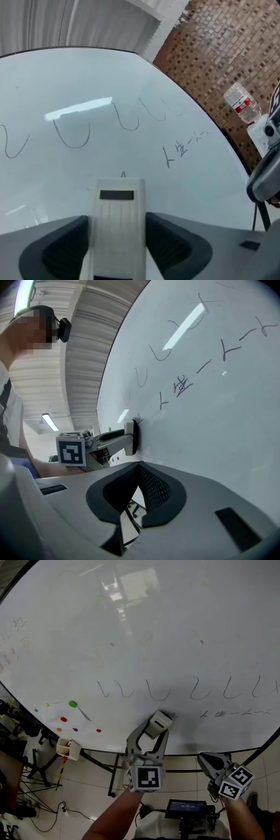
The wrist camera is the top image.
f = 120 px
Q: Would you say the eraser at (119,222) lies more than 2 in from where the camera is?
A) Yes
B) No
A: A
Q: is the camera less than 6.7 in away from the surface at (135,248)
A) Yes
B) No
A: A
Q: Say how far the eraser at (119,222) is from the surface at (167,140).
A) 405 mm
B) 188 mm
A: B
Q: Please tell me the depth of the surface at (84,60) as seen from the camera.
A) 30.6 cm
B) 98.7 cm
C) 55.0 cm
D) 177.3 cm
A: A
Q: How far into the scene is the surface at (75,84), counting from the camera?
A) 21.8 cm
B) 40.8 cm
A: A
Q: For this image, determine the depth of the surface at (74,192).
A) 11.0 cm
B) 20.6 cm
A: A
